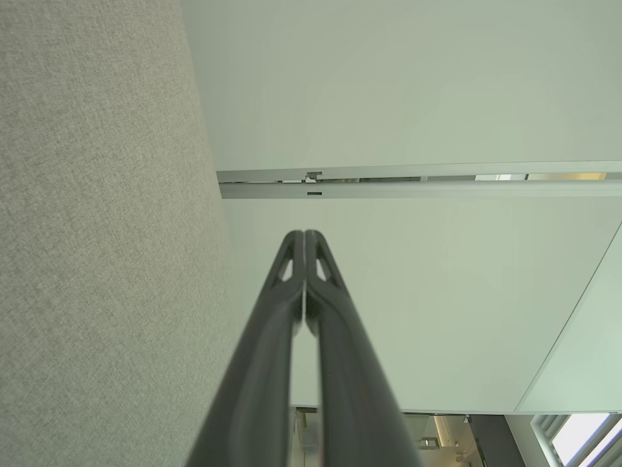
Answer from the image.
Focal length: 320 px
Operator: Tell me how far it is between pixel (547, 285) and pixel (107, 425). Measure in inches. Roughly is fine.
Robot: Best guess: 41 in.
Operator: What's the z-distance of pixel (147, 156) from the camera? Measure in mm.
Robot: It's about 251 mm away.
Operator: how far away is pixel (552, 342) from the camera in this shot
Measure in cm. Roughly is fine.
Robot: 101 cm from the camera.
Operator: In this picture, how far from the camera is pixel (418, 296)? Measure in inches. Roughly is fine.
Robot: 37 in.
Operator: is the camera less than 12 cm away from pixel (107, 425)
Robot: No
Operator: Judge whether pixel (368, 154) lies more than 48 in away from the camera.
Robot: No
